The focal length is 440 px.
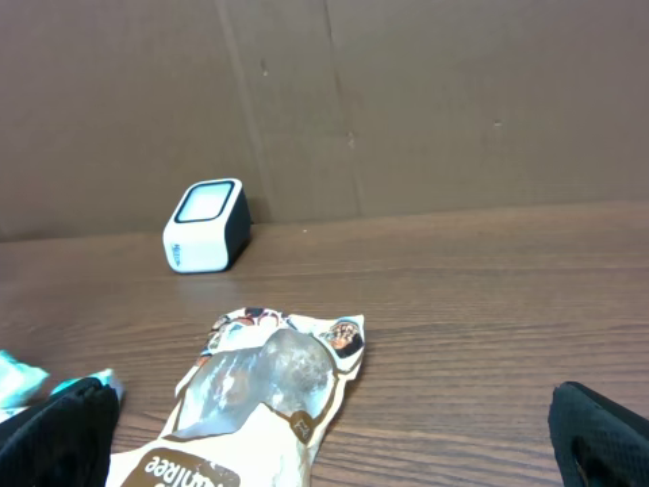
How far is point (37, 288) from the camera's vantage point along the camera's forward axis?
0.647 metres

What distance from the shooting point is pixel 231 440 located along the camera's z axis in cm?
28.1

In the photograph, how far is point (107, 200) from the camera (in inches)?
31.01

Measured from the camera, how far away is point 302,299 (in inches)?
18.91

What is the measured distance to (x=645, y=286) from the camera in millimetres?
383

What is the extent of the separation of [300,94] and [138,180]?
33.2 centimetres

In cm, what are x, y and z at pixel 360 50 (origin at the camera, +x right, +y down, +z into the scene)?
(4.5, -24.2, 54.7)

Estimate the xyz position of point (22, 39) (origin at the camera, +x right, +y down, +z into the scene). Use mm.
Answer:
(-465, -314, 686)

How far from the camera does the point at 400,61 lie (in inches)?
21.20

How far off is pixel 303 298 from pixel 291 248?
13.1 cm

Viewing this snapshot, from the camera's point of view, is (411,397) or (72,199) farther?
(72,199)

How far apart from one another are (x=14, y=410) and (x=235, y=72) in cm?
46.3

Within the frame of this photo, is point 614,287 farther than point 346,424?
Yes

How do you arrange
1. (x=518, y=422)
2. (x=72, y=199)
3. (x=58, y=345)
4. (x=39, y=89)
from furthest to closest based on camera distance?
(x=72, y=199) > (x=39, y=89) > (x=58, y=345) > (x=518, y=422)

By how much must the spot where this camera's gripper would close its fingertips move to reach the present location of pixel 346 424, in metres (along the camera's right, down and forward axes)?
(0.013, 0.096, 0.222)

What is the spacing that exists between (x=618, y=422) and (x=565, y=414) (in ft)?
0.053

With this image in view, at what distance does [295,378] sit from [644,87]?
0.496 m

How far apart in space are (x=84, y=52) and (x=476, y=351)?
0.684 metres

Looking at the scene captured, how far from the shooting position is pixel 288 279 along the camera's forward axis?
20.76 inches

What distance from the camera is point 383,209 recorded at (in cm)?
63.9

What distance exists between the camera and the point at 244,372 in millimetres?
345

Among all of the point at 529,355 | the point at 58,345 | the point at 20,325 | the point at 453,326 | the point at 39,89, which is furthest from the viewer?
the point at 39,89

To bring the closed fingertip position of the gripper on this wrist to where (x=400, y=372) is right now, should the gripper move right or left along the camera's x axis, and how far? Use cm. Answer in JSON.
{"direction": "right", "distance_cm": 5.8}

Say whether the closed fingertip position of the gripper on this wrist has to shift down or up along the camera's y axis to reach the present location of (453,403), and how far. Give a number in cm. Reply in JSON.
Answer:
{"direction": "down", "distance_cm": 8.1}

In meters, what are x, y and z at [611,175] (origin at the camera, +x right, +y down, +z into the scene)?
(0.359, -0.085, 0.530)

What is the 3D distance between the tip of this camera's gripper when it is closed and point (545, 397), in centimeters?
26.6

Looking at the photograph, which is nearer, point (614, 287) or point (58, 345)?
point (614, 287)
